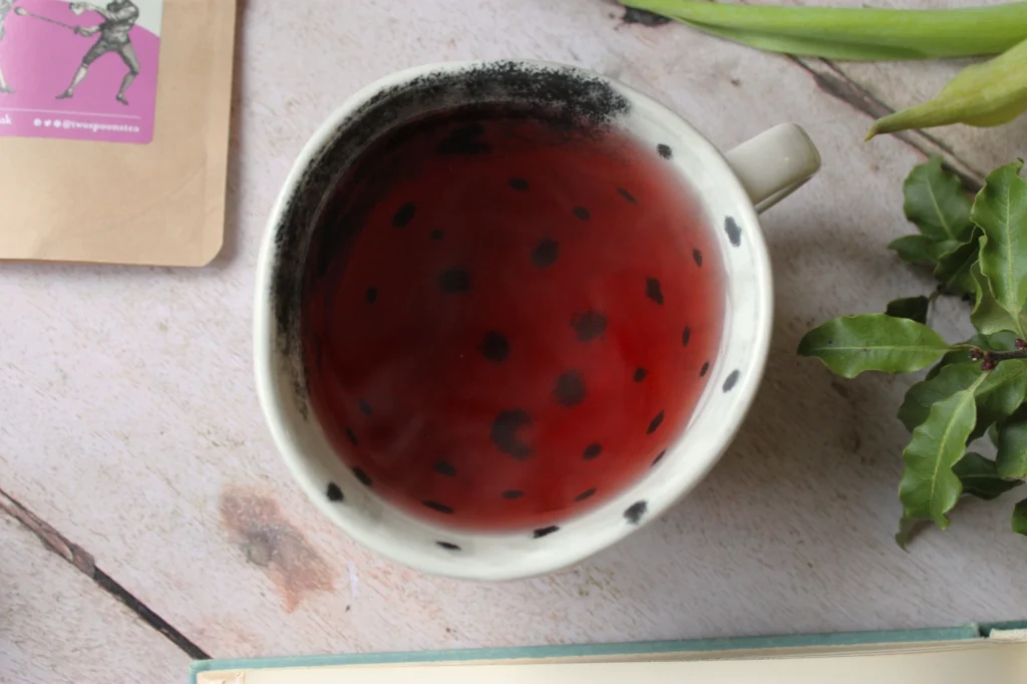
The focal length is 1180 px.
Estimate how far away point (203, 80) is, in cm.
29.7
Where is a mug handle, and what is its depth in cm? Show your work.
Position in the image: (774, 163)
Edge pixels: (741, 184), (812, 140)
Span in the image = sqrt((812 - 741)^2 + (184 - 140)^2) = 84 px
True span ≈ 1.7 cm
Depth = focal length * true span / span in the image = 1180 * 1.7 / 84 = 23.9 cm
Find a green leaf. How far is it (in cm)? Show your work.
Position in the image: (873, 344)
Edge pixels: (799, 343), (948, 345)
Span in the image = sqrt((948 - 799)^2 + (345 - 343)^2) = 149 px
True span ≈ 3.2 cm
Depth = focal length * true span / span in the image = 1180 * 3.2 / 149 = 25.3 cm
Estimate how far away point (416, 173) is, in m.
0.249
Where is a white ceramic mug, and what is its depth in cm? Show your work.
Position in the image: (730, 369)
Edge pixels: (279, 446), (808, 138)
Span in the image = sqrt((808 - 279)^2 + (446 - 138)^2) = 612 px
True span ≈ 11.7 cm
Depth = focal length * true span / span in the image = 1180 * 11.7 / 612 = 22.6 cm
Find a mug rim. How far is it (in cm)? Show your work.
Position in the image: (270, 335)
Edge pixels: (258, 368), (771, 286)
Span in the image = sqrt((771 - 258)^2 + (368 - 286)^2) = 520 px
True span ≈ 9.7 cm
Depth = focal length * true span / span in the image = 1180 * 9.7 / 520 = 22.0 cm
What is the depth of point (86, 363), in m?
0.293
